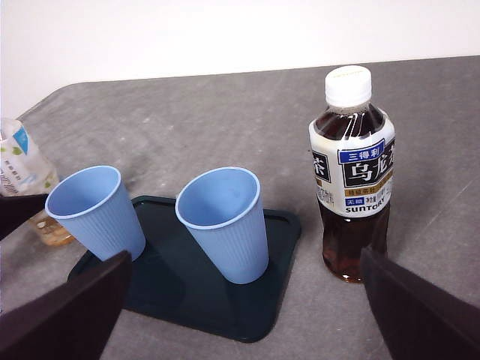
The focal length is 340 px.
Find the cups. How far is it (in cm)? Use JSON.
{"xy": [94, 211], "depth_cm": 34.5}
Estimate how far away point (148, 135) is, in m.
0.651
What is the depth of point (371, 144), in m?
0.232
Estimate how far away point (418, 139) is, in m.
0.474
